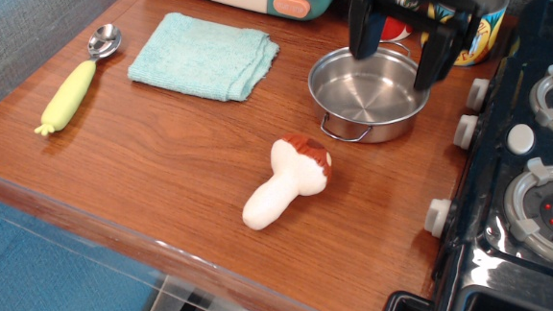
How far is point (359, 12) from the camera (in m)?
0.42
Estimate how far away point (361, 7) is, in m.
0.42
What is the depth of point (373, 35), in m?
0.44
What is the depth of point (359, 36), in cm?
43.0
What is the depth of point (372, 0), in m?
0.41
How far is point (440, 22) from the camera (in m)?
0.39
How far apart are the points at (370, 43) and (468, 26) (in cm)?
8.4
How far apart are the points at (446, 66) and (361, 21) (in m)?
0.07
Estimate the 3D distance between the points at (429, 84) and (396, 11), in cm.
5.6
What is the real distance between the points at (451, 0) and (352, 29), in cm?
7.7
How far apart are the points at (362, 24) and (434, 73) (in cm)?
6.4
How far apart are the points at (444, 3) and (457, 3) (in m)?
0.009
